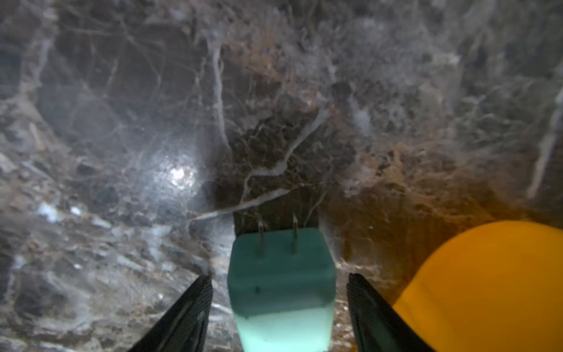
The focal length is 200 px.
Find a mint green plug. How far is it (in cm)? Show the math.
Pixel: (280, 284)
Endpoints: (227, 284), (335, 284)
Apparent span = 335 − 227 = 108 px
Actual span ≈ 4.0 cm
Distance = focal length × actual span / apparent span = 200 × 4.0 / 108 = 7.4 cm
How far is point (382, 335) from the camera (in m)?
0.060
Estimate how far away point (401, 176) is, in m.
0.087
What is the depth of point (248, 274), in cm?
7.3
